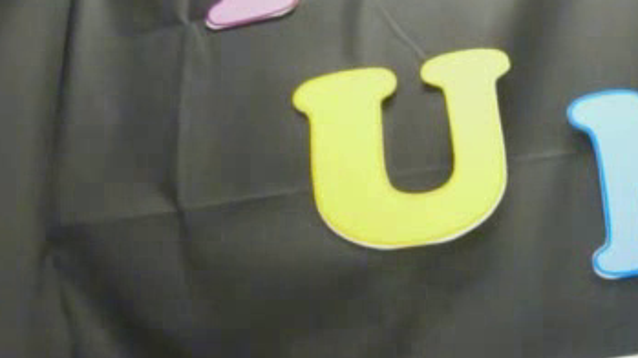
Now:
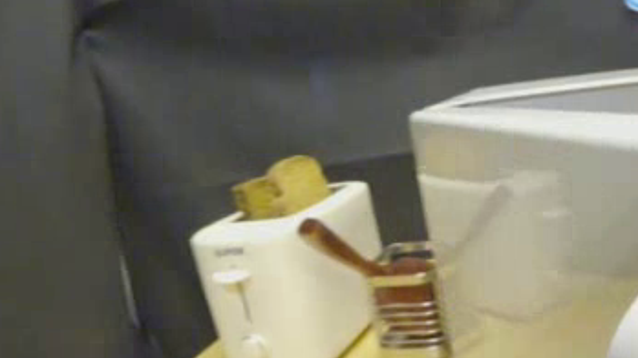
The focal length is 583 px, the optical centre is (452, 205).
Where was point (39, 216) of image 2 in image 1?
out of view
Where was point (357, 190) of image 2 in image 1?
out of view
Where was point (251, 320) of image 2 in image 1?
out of view
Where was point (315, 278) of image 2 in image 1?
out of view
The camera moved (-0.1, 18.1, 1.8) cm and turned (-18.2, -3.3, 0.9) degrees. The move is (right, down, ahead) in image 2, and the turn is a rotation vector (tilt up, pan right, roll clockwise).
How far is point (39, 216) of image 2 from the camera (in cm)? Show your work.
Same point in image 1: out of view, so can't triangulate
Depth by eye ≈ 77.0 cm
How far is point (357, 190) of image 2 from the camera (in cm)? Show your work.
Same point in image 1: out of view, so can't triangulate
Depth by eye ≈ 71.3 cm
